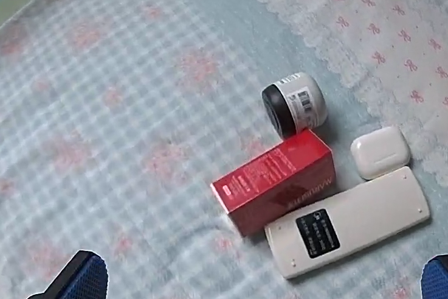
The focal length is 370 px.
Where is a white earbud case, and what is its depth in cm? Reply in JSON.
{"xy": [380, 150], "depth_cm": 35.6}
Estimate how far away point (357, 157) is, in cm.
36.0
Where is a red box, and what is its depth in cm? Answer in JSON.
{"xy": [275, 180], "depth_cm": 31.9}
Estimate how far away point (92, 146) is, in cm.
37.9
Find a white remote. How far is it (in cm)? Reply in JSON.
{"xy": [348, 220], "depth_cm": 33.6}
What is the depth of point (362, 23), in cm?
41.5
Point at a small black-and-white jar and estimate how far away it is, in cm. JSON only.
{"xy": [295, 101], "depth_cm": 33.7}
